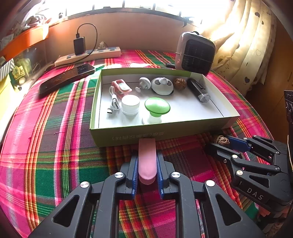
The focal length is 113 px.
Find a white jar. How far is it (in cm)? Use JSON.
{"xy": [130, 104], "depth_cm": 15.3}
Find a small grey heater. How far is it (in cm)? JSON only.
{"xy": [195, 53], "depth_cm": 24.5}
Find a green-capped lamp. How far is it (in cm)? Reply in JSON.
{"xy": [156, 108], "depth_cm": 13.5}
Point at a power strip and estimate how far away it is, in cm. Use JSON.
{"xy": [89, 58], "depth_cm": 30.5}
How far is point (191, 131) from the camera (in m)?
0.148
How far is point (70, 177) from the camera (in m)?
0.098
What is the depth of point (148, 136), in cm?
13.0
